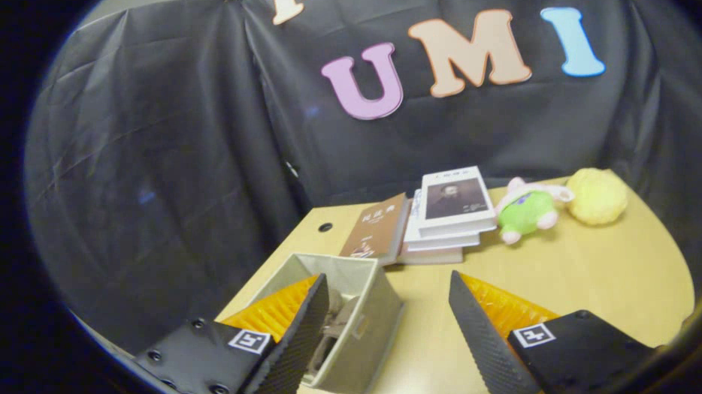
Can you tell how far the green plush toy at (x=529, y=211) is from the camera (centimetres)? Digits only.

43

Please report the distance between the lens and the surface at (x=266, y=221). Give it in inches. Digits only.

42

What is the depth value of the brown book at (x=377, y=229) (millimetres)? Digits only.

644

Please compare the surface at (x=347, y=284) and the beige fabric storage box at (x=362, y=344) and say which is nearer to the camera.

beige fabric storage box at (x=362, y=344)

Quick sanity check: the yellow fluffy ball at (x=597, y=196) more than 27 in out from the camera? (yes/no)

No

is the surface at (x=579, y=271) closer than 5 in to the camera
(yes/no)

No

